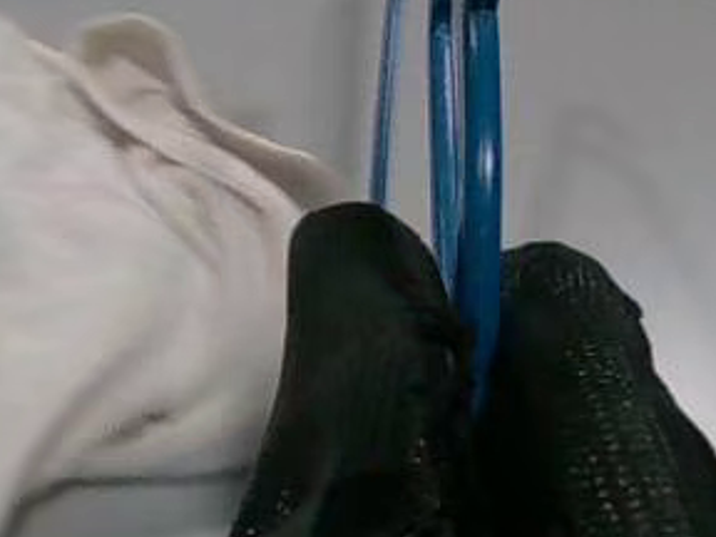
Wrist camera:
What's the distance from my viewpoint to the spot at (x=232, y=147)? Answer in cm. 23.1 centimeters.
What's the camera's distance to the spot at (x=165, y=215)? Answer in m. 0.204 meters.
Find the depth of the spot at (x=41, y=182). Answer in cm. 20.1 centimeters.
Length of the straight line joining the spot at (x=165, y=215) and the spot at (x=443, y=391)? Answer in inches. 5.6 inches.
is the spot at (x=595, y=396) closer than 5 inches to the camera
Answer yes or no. Yes.
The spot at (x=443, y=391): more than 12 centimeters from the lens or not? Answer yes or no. No.
